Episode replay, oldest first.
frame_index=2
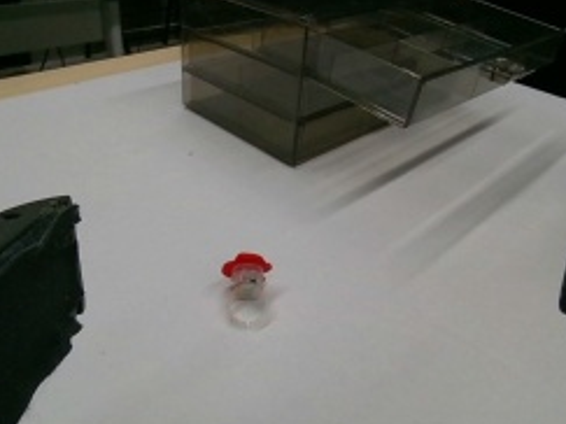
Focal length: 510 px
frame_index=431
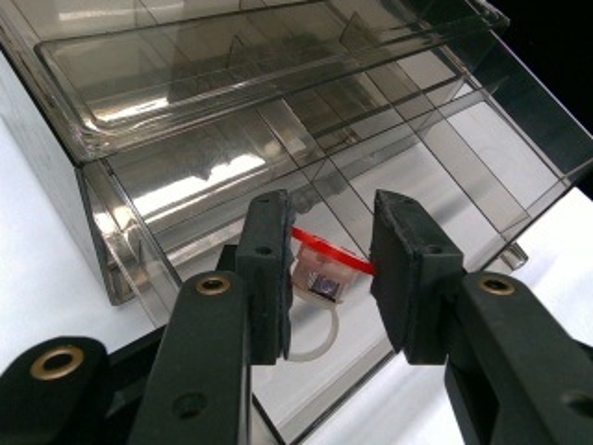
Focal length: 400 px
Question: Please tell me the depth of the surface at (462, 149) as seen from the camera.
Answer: 18.7 cm

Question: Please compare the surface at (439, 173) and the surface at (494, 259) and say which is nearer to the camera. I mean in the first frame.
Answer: the surface at (494, 259)

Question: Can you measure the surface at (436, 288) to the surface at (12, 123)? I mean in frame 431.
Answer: 20.2 cm

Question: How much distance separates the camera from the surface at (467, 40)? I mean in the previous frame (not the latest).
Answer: 44.8 cm

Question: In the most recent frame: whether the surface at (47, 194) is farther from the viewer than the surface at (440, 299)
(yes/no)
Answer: yes

